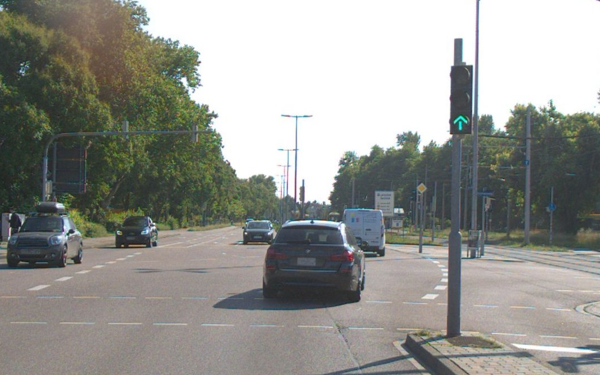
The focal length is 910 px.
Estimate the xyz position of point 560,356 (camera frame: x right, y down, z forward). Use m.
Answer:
(2.99, 1.85, 10.58)

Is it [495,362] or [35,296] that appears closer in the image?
[495,362]

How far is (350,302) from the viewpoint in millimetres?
16624

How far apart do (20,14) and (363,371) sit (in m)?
47.1

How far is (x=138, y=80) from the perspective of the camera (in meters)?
54.4

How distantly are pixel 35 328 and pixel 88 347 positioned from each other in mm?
2033

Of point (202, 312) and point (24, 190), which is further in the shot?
point (24, 190)

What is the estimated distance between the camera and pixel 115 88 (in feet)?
178

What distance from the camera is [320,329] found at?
41.1ft

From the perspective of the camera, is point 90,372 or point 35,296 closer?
point 90,372

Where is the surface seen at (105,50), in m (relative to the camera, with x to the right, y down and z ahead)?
(-11.59, -7.74, 53.76)

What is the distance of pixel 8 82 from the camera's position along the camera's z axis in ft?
149

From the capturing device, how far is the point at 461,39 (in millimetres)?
11435

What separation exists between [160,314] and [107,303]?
2.04 m

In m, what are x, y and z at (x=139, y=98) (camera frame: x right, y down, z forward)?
(-9.62, -5.04, 54.20)

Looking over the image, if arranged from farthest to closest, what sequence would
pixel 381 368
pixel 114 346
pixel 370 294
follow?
pixel 370 294 → pixel 114 346 → pixel 381 368

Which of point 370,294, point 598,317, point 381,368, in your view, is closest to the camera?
point 381,368

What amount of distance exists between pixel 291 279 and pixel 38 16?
41978 mm

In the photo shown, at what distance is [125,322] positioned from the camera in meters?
13.0

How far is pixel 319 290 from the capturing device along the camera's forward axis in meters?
16.8

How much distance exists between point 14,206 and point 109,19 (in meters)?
12.9

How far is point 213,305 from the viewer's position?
15.6 metres

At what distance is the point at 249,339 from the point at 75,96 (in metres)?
37.3
